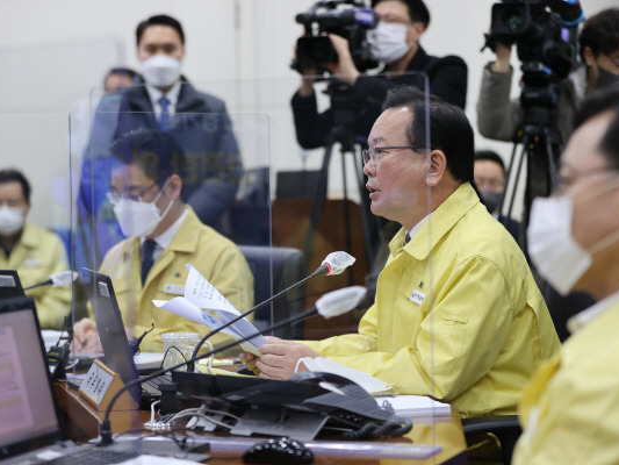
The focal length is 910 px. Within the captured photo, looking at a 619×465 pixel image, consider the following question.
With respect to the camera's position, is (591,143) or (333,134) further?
(333,134)

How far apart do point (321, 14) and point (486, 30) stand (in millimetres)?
1652

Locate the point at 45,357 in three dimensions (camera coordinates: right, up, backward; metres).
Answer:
(-0.44, -0.21, -1.51)

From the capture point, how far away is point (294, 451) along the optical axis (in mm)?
1420

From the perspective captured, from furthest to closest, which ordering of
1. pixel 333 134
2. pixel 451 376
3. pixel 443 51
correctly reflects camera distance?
1. pixel 443 51
2. pixel 333 134
3. pixel 451 376

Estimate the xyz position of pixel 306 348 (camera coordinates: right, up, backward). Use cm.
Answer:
(-1, -24, -185)

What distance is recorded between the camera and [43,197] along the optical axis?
4.64 meters

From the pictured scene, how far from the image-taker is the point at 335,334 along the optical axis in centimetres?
215

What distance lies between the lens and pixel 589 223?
118 cm

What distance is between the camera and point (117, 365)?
1.83 metres

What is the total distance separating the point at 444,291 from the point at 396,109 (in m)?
0.43

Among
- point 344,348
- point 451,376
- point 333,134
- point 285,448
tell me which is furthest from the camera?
point 333,134

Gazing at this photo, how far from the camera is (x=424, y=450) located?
4.80 feet

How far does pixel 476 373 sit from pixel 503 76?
1600 mm

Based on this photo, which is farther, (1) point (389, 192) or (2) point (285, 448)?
(1) point (389, 192)

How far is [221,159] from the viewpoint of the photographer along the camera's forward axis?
9.89ft

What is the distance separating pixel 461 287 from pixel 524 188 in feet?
5.28

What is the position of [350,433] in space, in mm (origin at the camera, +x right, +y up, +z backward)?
(69, -339, -1539)

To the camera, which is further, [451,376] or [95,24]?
[95,24]

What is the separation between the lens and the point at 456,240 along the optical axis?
1940 millimetres

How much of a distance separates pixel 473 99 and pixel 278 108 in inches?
75.8

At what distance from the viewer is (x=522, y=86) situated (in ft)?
10.4

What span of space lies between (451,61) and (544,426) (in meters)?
2.13
